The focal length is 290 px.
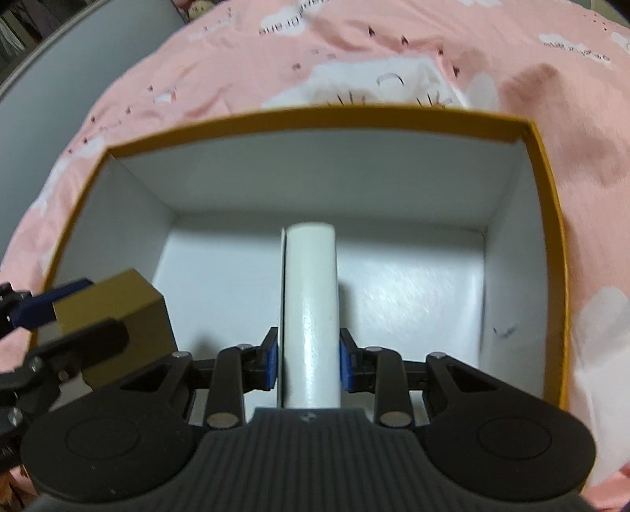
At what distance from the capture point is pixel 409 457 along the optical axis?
43 millimetres

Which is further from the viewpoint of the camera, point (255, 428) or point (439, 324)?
point (439, 324)

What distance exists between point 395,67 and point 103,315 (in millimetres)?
299

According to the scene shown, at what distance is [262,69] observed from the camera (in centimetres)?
34.9

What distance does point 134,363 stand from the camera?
0.412ft

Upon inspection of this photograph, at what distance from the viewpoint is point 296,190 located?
8.30 inches

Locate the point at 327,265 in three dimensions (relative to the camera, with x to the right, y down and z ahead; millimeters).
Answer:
(8, 0, 134)

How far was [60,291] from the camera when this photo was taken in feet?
0.39

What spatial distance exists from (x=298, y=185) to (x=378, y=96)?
0.387 feet

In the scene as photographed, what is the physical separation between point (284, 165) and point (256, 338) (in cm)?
12.8

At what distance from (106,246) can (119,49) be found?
5.526 ft

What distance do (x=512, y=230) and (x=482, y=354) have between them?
8.1 cm

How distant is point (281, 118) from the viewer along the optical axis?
149 mm

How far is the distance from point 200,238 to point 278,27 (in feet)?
1.57

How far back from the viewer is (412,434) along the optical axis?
0.05 m

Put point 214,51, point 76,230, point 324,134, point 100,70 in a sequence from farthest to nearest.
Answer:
point 100,70 → point 214,51 → point 76,230 → point 324,134

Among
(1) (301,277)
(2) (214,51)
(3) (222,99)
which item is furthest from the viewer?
(2) (214,51)

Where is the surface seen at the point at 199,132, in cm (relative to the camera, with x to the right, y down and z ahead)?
(-7.2, -8.6, 16.9)

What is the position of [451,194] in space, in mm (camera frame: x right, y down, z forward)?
(91, -45, 170)

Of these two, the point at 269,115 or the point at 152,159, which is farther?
the point at 152,159

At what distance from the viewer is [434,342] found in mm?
182

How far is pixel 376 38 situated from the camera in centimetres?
31.8

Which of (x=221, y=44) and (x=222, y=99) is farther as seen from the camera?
(x=221, y=44)
